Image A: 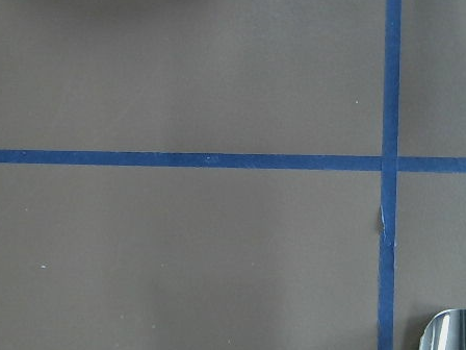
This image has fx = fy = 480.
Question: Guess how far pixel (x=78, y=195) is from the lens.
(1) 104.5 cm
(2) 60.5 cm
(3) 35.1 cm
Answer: 3

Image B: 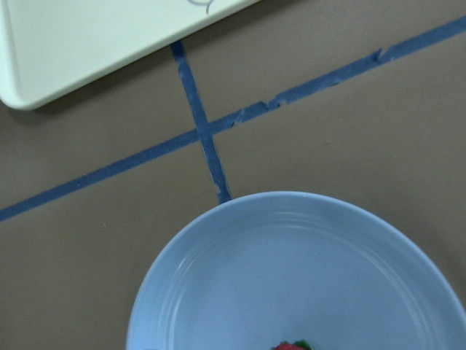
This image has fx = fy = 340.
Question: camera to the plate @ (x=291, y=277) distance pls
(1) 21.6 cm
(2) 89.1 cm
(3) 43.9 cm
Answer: 1

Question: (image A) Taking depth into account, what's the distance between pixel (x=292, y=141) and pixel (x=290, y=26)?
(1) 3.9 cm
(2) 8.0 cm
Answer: 2

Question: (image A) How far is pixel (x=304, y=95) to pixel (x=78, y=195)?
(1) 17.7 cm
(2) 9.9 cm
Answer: 1

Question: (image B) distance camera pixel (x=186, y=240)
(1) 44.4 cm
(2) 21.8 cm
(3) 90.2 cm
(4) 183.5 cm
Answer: 2

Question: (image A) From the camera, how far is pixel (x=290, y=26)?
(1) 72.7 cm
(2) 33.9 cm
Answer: 2

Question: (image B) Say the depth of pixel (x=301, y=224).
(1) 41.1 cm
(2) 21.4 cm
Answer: 2

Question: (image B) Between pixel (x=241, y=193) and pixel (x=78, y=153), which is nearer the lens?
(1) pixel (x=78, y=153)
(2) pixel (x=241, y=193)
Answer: 2

